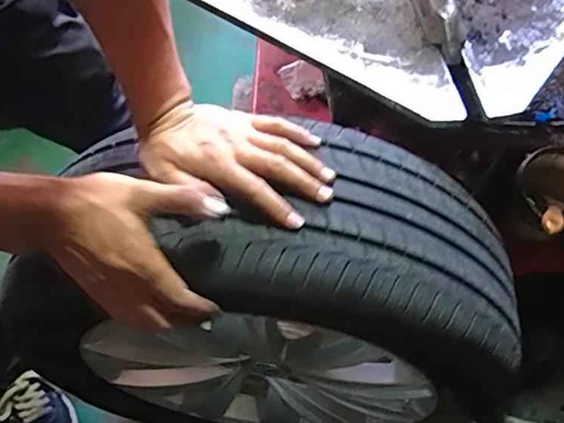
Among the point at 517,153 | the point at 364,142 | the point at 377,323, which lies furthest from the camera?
the point at 517,153

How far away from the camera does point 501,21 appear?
0.642m

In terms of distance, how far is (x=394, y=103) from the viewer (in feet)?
1.919

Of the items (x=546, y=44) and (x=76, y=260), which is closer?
(x=76, y=260)

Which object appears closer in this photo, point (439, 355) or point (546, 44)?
point (439, 355)

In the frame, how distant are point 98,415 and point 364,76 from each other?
78.2cm

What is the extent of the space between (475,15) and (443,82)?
0.135m

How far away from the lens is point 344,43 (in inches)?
24.81

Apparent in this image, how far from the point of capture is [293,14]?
0.663 meters

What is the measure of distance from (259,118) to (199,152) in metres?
0.078

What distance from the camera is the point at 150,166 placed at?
0.475 m

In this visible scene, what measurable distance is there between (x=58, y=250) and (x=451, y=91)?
0.426m

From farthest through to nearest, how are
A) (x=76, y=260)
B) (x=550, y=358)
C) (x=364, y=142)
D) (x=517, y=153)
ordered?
1. (x=550, y=358)
2. (x=517, y=153)
3. (x=364, y=142)
4. (x=76, y=260)

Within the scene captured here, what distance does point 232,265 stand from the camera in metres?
0.451

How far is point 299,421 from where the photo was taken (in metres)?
0.814

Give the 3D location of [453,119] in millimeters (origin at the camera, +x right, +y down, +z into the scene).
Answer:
(190, -101, 561)

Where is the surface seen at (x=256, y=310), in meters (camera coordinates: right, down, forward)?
(-0.021, 0.093, 0.494)

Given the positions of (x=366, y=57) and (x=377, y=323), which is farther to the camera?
(x=366, y=57)

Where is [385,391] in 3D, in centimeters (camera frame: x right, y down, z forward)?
(13.3, 22.8, 64.3)

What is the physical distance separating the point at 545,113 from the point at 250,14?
477 mm

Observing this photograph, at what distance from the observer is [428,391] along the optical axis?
0.610 meters

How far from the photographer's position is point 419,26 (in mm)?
644

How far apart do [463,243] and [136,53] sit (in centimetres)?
35.2
